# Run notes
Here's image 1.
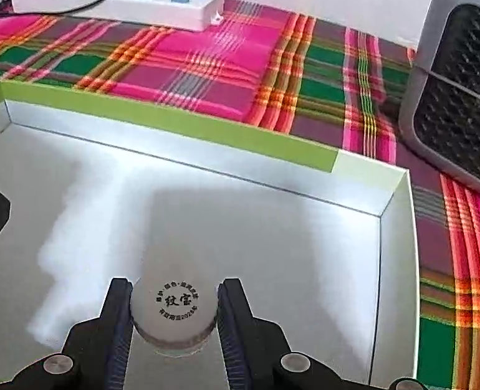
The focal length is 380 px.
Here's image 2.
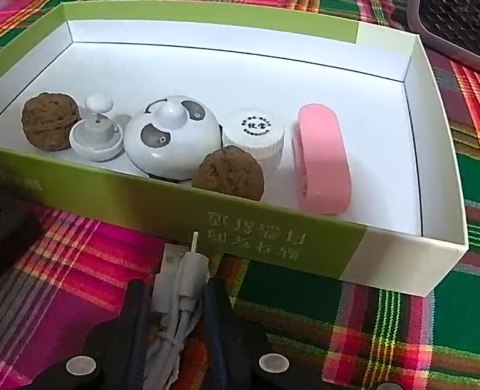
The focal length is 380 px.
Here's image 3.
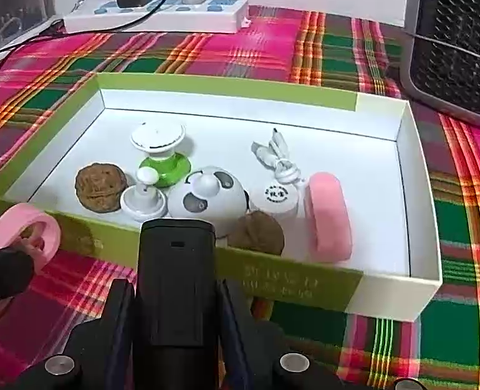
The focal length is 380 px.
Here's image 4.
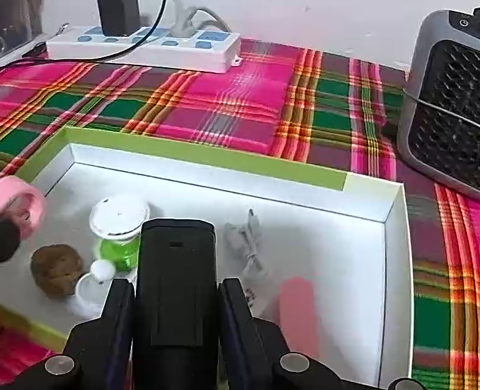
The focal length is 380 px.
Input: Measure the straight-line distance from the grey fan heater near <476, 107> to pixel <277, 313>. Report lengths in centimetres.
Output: Approximately 20.5 centimeters
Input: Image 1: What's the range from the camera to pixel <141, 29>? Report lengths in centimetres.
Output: Approximately 34.2 centimeters
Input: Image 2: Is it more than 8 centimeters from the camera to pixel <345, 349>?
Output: Yes
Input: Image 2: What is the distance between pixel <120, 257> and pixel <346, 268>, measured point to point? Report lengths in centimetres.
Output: Approximately 8.5 centimeters
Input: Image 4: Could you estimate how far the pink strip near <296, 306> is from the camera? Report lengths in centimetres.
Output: Approximately 17.6 centimeters
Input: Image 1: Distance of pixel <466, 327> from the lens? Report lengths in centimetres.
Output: Approximately 16.2 centimeters
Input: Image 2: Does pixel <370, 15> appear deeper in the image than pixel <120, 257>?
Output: Yes
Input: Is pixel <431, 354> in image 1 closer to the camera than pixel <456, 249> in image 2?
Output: No
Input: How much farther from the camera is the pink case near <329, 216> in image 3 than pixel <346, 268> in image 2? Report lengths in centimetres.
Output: 5.8 centimeters
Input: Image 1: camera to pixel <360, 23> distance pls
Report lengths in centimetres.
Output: Approximately 41.7 centimeters
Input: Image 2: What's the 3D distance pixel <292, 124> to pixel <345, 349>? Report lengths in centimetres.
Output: Approximately 11.5 centimeters
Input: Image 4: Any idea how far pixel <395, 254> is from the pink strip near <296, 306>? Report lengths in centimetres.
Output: Approximately 7.7 centimeters
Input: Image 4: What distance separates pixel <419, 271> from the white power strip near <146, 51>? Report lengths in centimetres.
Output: Approximately 36.8 centimeters
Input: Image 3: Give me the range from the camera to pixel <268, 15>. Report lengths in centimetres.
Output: Approximately 48.8 centimeters
